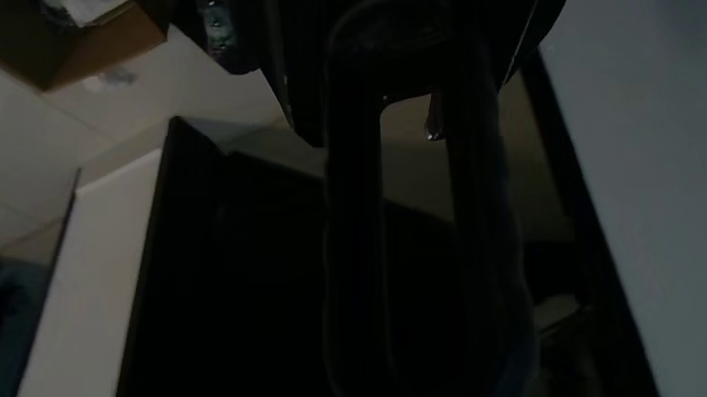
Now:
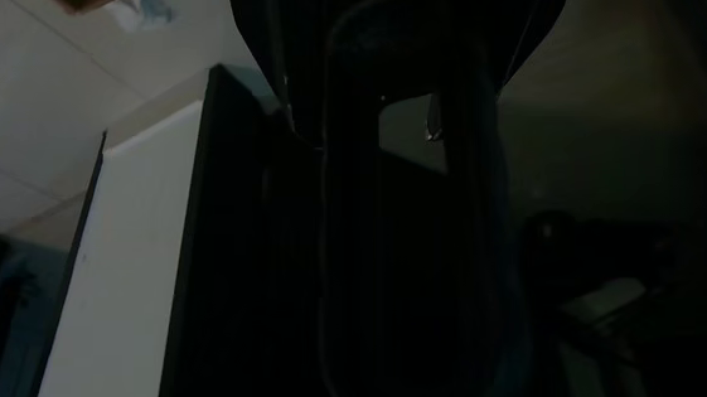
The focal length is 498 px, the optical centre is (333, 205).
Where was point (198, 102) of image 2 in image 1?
[158, 150]
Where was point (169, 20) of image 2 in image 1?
[130, 83]
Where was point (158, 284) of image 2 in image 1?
[114, 311]
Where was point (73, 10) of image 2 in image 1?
[41, 91]
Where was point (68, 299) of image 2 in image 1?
[42, 320]
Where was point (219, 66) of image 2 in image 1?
[177, 117]
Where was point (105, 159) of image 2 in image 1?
[77, 196]
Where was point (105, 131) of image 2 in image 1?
[79, 169]
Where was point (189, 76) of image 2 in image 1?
[151, 125]
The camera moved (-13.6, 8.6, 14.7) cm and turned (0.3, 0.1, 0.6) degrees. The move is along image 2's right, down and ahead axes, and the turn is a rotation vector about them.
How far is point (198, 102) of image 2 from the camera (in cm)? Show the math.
In image 1: (158, 150)
Lens distortion: small
Without the rotation = (158, 150) rotated by (-0.3, -0.1, -0.6) degrees = (157, 154)
Disparity in y = 154 − 102 = 52 px
Pixels from centre = 154 − 205 = -51 px
Depth = (focal length × move down − pixels from centre × move ahead) ÷ disparity = (498 × 8.6 − (-51) × 14.7) ÷ 52 = (4282.8 − (-749.7)) ÷ 52 = 5032.5 ÷ 52 = 96.8 cm
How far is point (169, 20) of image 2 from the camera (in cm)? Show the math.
In image 1: (130, 83)
Lens distortion: small
Without the rotation = (130, 83) rotated by (-0.3, -0.1, -0.6) degrees = (128, 88)
Disparity in y = 88 − 20 = 68 px
Pixels from centre = 88 − 205 = -117 px
Depth = (focal length × move down − pixels from centre × move ahead) ÷ disparity = (498 × 8.6 − (-117) × 14.7) ÷ 68 = (4282.8 − (-1719.9)) ÷ 68 = 6002.7 ÷ 68 = 88.3 cm
